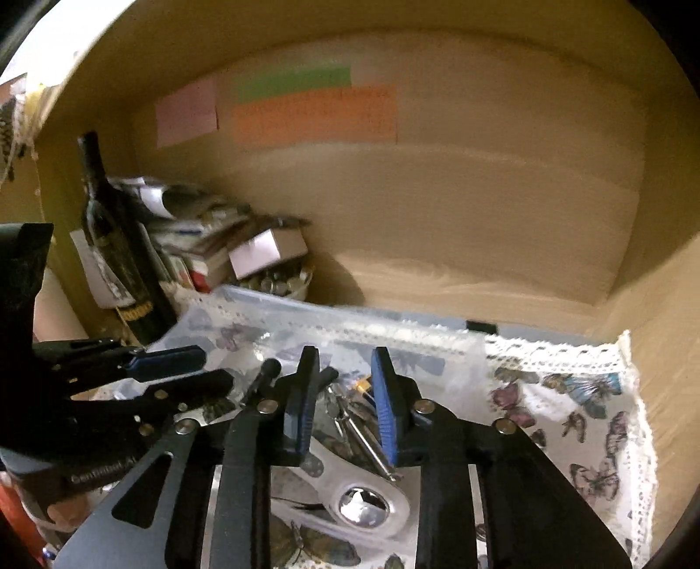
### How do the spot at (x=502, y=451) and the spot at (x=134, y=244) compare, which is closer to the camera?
the spot at (x=502, y=451)

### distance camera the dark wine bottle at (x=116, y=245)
221 millimetres

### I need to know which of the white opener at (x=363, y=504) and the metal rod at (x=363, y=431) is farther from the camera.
the metal rod

